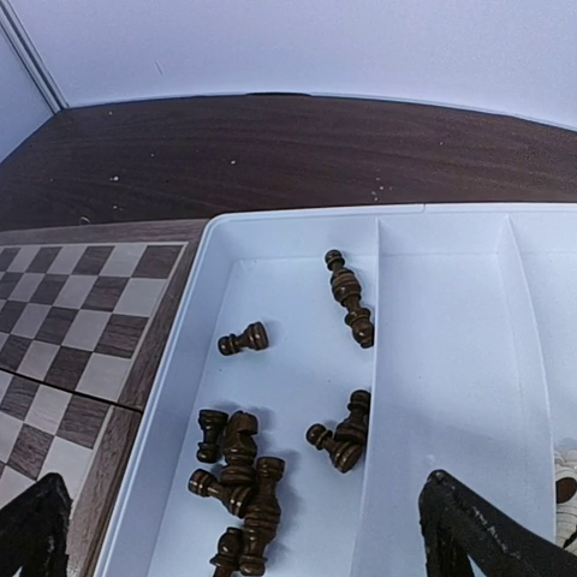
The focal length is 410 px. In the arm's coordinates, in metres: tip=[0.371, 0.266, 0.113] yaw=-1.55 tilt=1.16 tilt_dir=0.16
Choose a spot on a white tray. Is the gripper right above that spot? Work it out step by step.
White tray: pixel (492, 363)
Where the gripper would land: (309, 538)
Offset right in the picture ≈ 0.105 m
Offset up in the picture ≈ 0.071 m
Picture right, in the arm's axes = (cos(yaw), sin(yaw)) = (cos(-1.55), sin(-1.55)) = (0.021, -1.000)
Picture up, in the arm's axes = (-sin(yaw), cos(yaw)) = (1.000, 0.021)
Move = offset right × picture right + offset up × picture up = 0.105 × (0.021, -1.000) + 0.071 × (1.000, 0.021) = (0.073, -0.104) m
Target = tip + move = (0.371, 0.266) + (0.073, -0.104) = (0.444, 0.162) m
Distance to move = √(0.073² + (-0.104)²) = 0.127 m
Lined up (within 0.02 m)? 0.127 ≥ 0.02, so no
